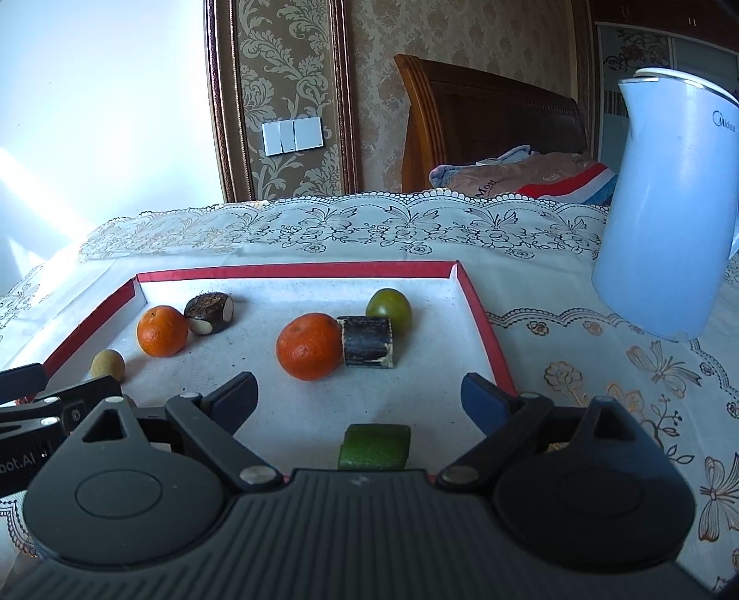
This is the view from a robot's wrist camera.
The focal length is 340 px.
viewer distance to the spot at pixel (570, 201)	41.3 in
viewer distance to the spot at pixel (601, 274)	11.0 in
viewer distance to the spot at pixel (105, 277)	14.8 in
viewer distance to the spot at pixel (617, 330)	9.1 in
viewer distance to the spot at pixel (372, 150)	42.3 in
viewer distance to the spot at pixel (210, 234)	18.7 in
